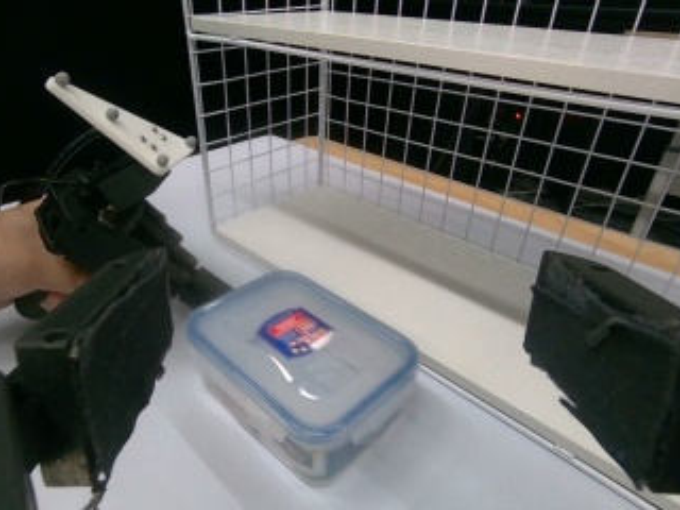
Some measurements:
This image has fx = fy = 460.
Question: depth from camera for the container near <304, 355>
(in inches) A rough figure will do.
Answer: 10 in.

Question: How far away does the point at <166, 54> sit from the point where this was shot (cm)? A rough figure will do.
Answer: 73 cm.

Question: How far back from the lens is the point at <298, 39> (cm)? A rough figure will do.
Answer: 30 cm.

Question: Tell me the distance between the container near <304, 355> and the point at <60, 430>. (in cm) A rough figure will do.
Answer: 20 cm.

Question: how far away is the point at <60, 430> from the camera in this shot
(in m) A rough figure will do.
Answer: 0.06 m.

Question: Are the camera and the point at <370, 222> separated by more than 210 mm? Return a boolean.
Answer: True

